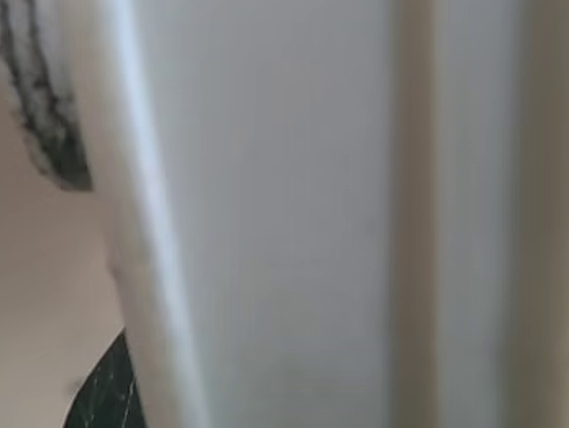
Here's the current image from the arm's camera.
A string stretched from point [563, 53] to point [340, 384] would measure 3.5cm.
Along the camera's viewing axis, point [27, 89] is 6.0cm out.
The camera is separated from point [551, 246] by 6.0cm.
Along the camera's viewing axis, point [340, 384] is 5.8cm out.
